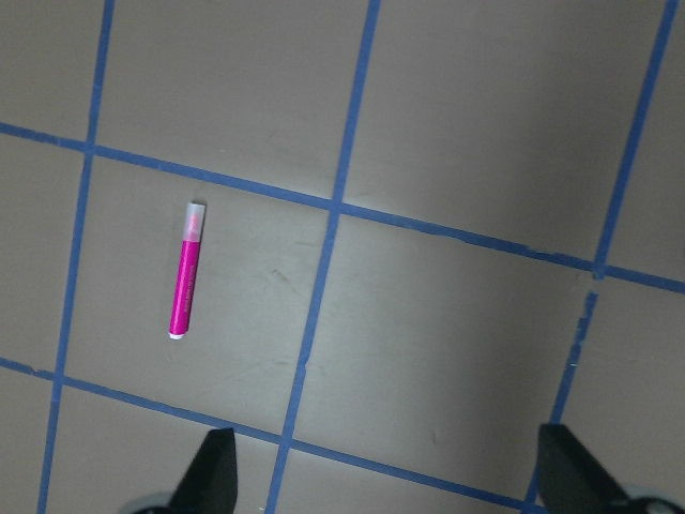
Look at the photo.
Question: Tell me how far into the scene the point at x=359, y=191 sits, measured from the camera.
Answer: 43.3 cm

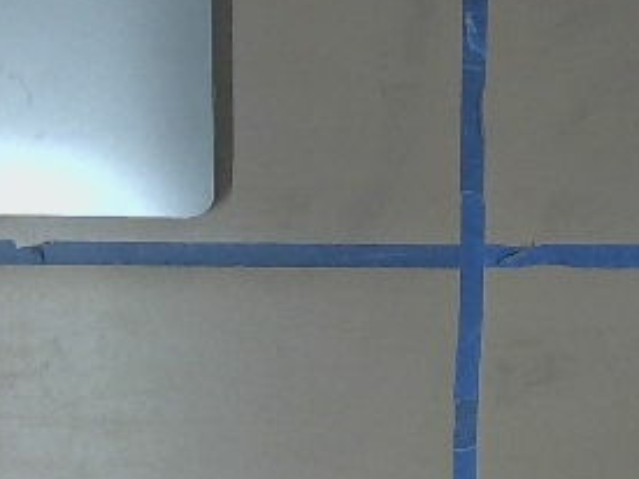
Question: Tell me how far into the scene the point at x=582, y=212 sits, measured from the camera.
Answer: 44.1 cm

